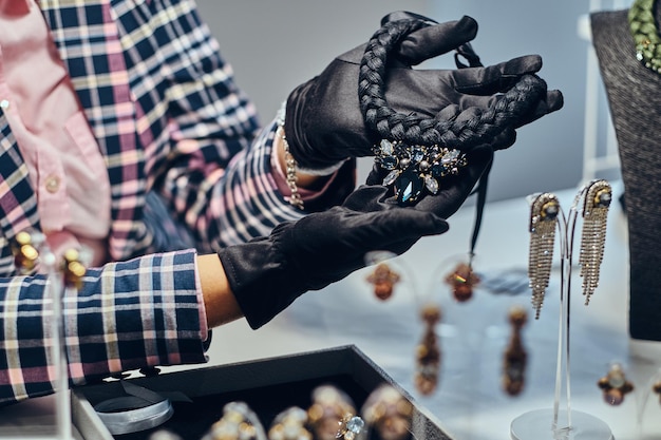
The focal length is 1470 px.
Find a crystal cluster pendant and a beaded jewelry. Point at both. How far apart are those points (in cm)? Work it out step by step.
Crystal cluster pendant: pixel (416, 168), depth ≈ 108.6 cm
Beaded jewelry: pixel (593, 234), depth ≈ 107.2 cm
Offset in the image plane ≈ 13.8 cm
Depth offset = 108.6 − 107.2 = 1.4 cm
Total distance = √(offset in the image plane² + depth offset²) = √(13.8² + 1.4²) = 13.9 cm
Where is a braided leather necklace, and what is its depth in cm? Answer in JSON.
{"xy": [421, 133], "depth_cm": 107.8}
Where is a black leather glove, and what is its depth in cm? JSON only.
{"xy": [405, 92], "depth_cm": 115.5}
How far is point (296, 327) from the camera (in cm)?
133.8
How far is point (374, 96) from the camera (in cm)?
113.4
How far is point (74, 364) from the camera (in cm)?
110.2
